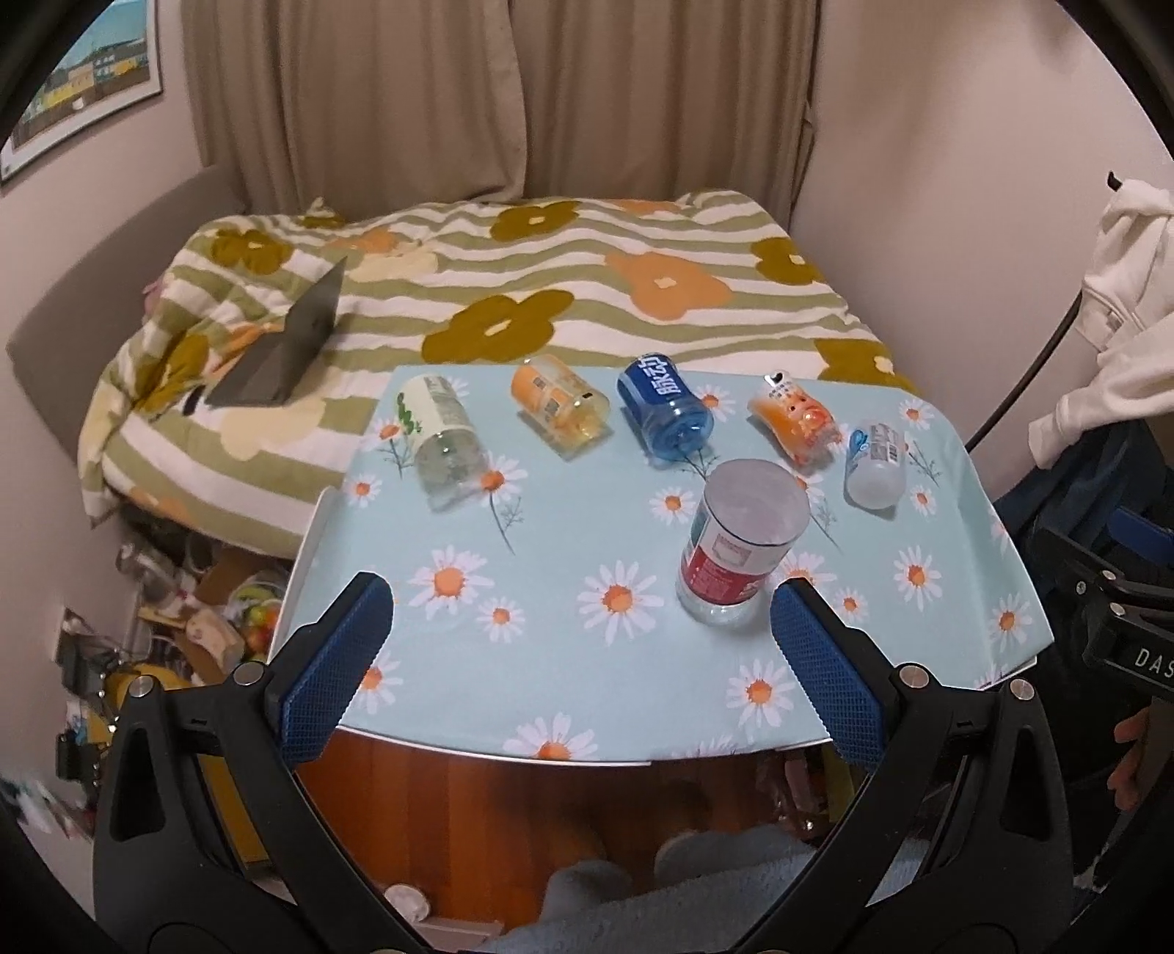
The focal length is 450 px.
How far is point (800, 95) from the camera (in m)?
1.015
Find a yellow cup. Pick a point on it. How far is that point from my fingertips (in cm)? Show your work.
Where the fingertips would meet: at (582, 567), depth: about 13.1 cm
Yellow cup: at (562, 404), depth: about 39.0 cm
Ahead = object depth - fingertip depth = 39.0 - 13.1 = 25.9 cm
Right of the fingertips: about -1.8 cm
Down from the fingertips: about -7.3 cm
Straight-line distance = sqrt(ahead^2 + right^2 + down^2) = sqrt(25.9^2 + (-1.8)^2 + (-7.3)^2) = 27.0 cm
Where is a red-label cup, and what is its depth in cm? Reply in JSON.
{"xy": [742, 551], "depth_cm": 23.4}
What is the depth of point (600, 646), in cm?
30.5
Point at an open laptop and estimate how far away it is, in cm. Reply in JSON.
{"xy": [294, 346], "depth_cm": 70.2}
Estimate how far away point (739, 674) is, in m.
0.288
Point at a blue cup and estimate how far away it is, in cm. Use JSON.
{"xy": [665, 408], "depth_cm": 38.4}
